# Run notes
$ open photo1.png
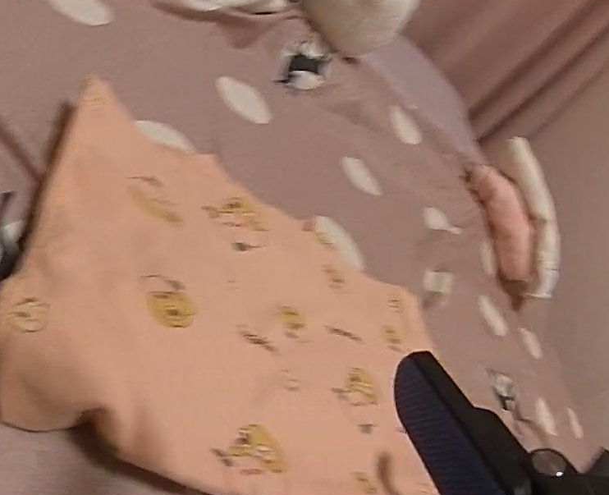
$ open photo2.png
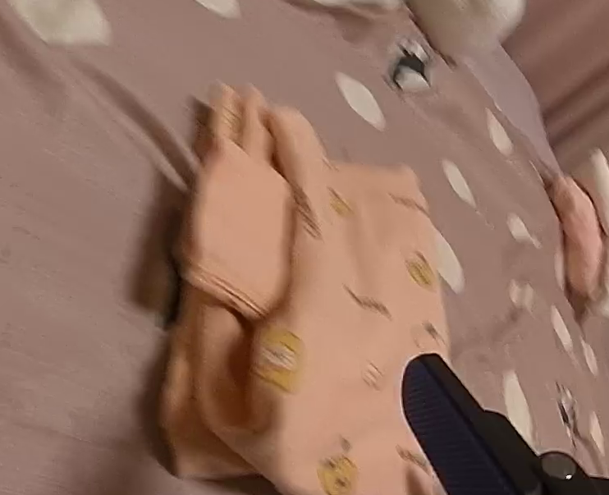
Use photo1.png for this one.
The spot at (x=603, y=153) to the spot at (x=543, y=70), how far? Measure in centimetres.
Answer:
35.4 cm
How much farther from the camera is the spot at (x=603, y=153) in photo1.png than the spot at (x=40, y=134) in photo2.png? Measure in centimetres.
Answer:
128.2 cm
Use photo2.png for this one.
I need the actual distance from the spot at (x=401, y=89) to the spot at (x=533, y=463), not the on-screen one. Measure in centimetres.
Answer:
60.3 cm
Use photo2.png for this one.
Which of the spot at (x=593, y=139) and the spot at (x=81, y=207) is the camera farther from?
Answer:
the spot at (x=593, y=139)
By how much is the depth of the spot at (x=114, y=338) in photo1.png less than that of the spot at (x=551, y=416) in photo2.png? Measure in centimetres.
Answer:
34.3 cm
